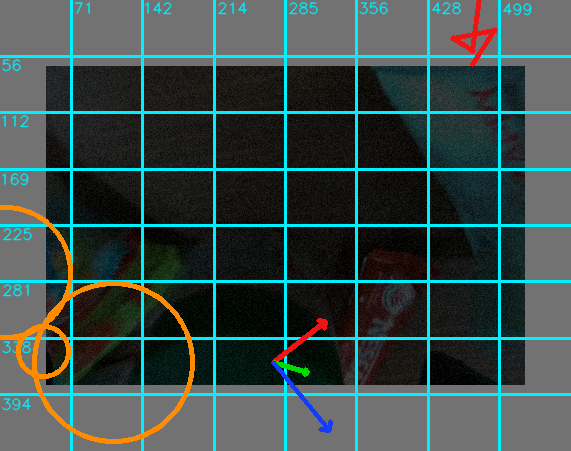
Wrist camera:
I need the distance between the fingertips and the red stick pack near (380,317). The red stick pack near (380,317) sits 99 mm from the gripper's fingertips.
